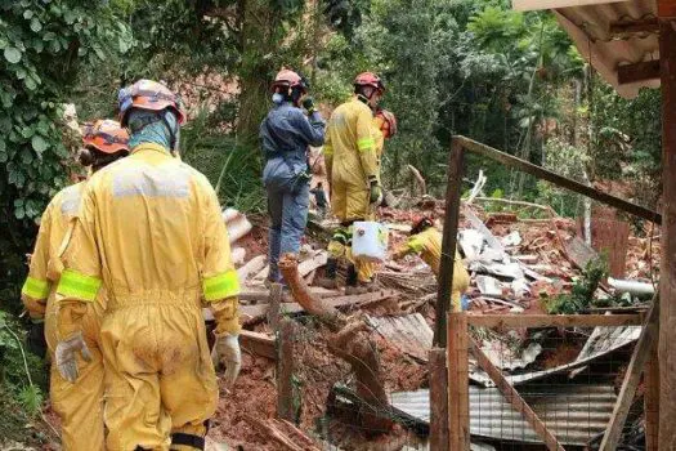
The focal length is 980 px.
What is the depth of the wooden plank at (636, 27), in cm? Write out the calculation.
Endpoints: (609, 29), (658, 25)
Actual span ~ 27.3 cm
Span in the image = sqrt((658 - 609)**2 + (29 - 25)**2) = 49 px
Distance from the camera = focal length * actual span / span in the image = 980 * 27.3 / 49 = 546.0 cm
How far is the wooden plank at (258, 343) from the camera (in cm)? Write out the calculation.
Endpoints: (240, 338), (276, 349)
Actual span ~ 31.1 cm
Span in the image = sqrt((276 - 240)**2 + (349 - 338)**2) = 38 px
Distance from the camera = focal length * actual span / span in the image = 980 * 31.1 / 38 = 802.1 cm
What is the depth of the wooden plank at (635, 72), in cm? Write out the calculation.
Endpoints: (617, 75), (660, 69)
Actual span ~ 30.4 cm
Span in the image = sqrt((660 - 617)**2 + (75 - 69)**2) = 43 px
Distance from the camera = focal length * actual span / span in the image = 980 * 30.4 / 43 = 692.8 cm
